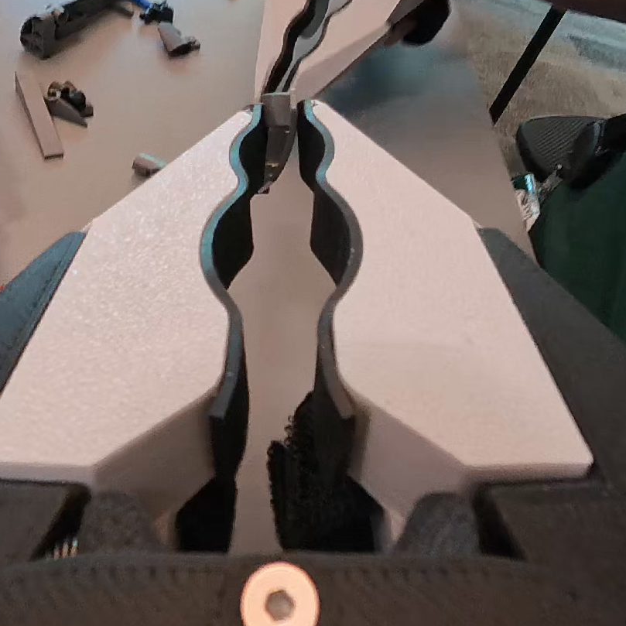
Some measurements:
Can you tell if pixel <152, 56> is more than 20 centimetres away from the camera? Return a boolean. True
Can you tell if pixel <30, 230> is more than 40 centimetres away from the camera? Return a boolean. False
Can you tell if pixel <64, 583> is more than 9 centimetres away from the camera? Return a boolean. False
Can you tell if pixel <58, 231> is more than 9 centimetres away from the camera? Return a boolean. True
